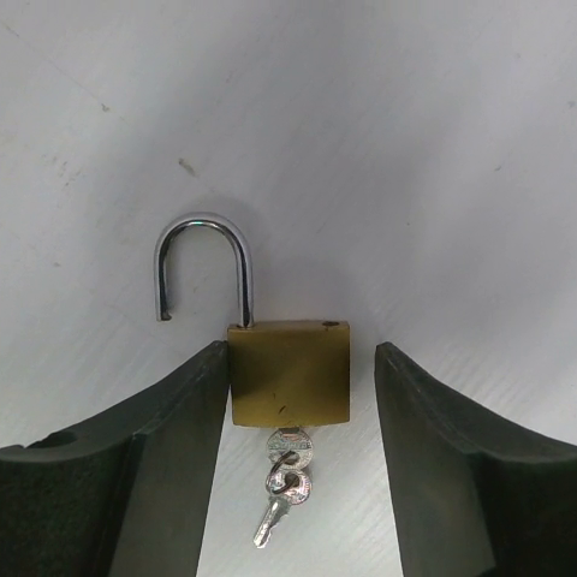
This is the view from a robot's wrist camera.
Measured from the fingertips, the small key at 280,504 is 55mm away.
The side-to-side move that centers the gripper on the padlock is 3mm to the left.
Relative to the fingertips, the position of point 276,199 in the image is higher.
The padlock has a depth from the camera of 141mm.
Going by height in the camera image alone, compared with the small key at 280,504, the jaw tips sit higher.
